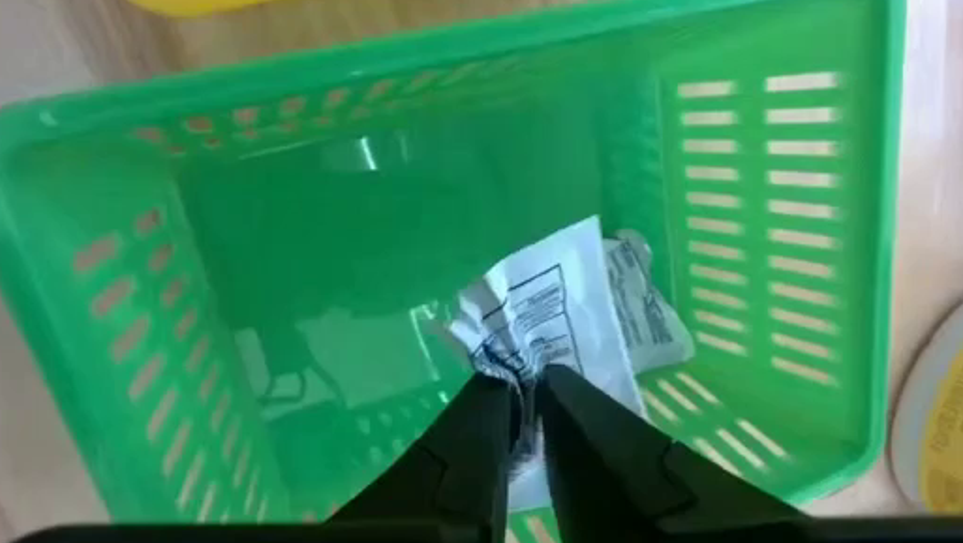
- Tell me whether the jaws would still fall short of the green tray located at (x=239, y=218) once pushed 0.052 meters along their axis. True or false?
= false
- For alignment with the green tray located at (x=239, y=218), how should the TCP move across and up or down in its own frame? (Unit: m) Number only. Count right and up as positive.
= (-0.064, 0.024)
